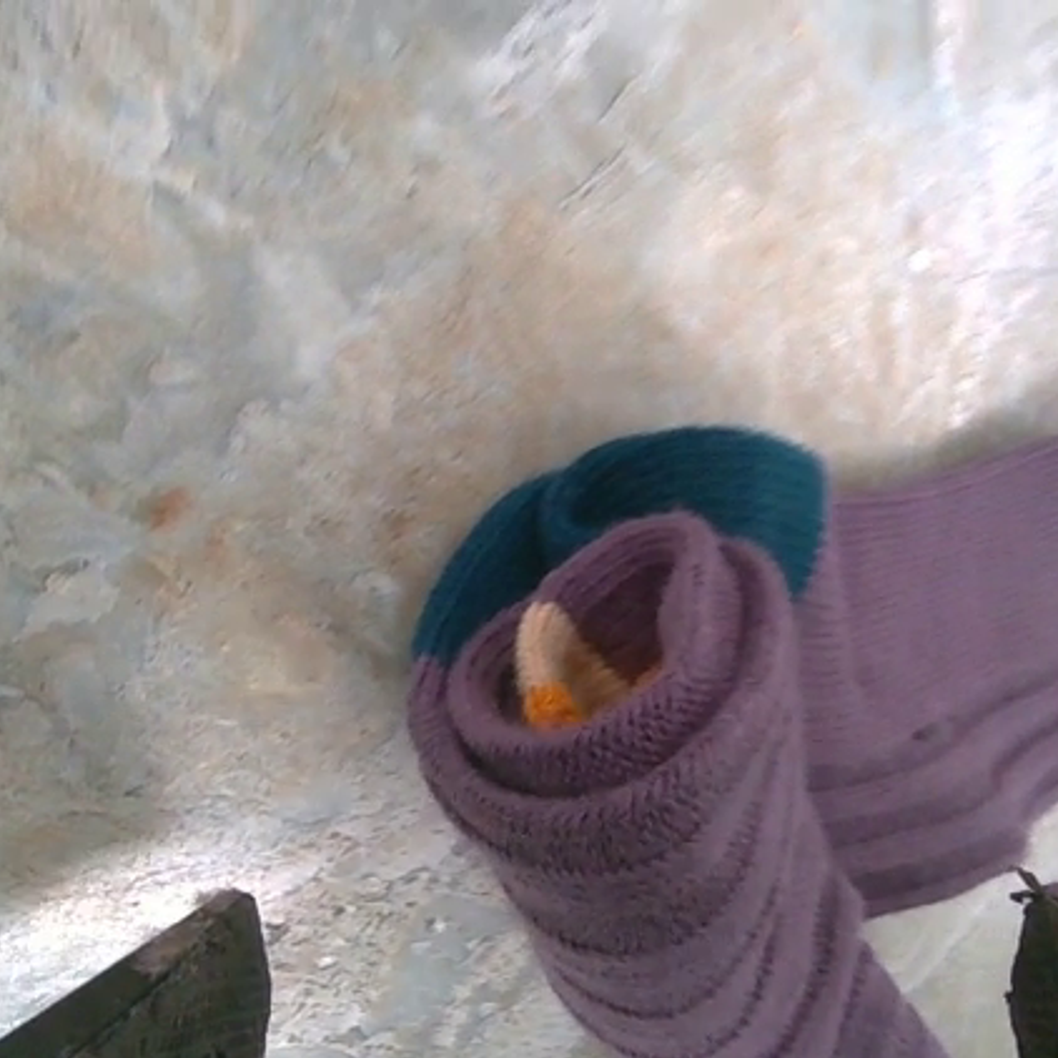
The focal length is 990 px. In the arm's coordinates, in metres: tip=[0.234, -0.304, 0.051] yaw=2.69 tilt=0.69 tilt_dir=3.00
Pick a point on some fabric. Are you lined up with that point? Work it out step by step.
Fabric: pixel (650, 838)
Going straight down, the gripper lands at: (614, 923)
Error right in the picture ≈ 0.003 m
Error up in the picture ≈ 0.009 m
Picture right, in the arm's axes = (cos(yaw), sin(yaw)) = (cos(2.69), sin(2.69)) = (-0.900, 0.436)
Picture up, in the arm's axes = (-sin(yaw), cos(yaw)) = (-0.436, -0.900)
Move = error right × picture right + error up × picture up = 0.003 × (-0.900, 0.436) + 0.009 × (-0.436, -0.900) = (-0.007, -0.007) m
New position = tip + move = (0.234, -0.304) + (-0.007, -0.007) = (0.227, -0.311) m
Length of the move = √((-0.007)² + (-0.007)²) = 0.010 m
Lined up (within 0.02 m)? 0.010 < 0.02, so yes
